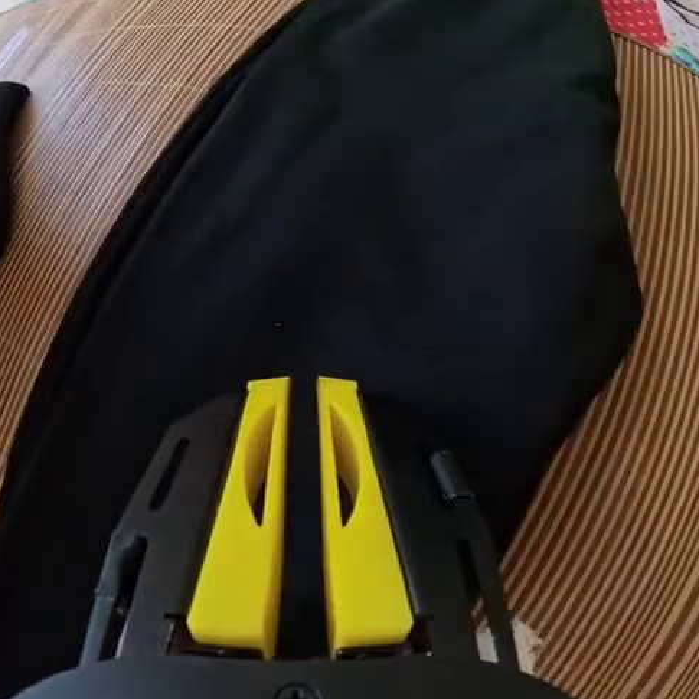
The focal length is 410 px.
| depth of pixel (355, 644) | 2 inches |
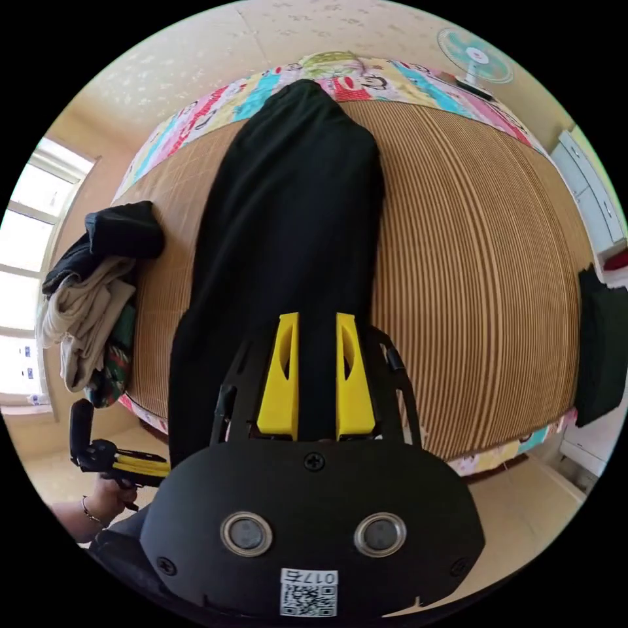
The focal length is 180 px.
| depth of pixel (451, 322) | 7 inches |
